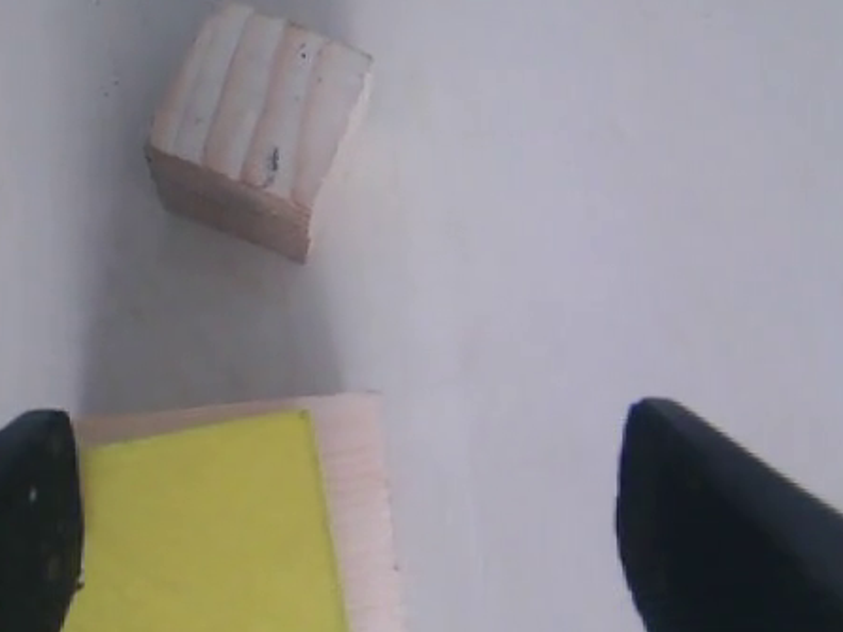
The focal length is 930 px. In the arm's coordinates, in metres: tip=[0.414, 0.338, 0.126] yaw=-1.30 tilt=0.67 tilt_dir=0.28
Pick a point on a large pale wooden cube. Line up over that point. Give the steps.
Large pale wooden cube: at (263, 108)
Spot straight below the gripper: (338, 488)
Gap right in the picture ≈ -0.021 m
Gap up in the picture ≈ 0.100 m
Picture right, in the arm's axes = (cos(yaw), sin(yaw)) = (cos(-1.30), sin(-1.30)) = (0.267, -0.964)
Picture up, in the arm's axes = (-sin(yaw), cos(yaw)) = (0.964, 0.267)
Move = gap right * picture right + gap up * picture up = -0.021 * (0.267, -0.964) + 0.100 * (0.964, 0.267) = (0.091, 0.047) m
Goal = tip + move = (0.414, 0.338) + (0.091, 0.047) = (0.505, 0.385) m
Distance to move = sqrt(0.091^2 + 0.047^2) = 0.102 m
Lined up before moving (within 0.02 m)? 0.102 >= 0.02, so no
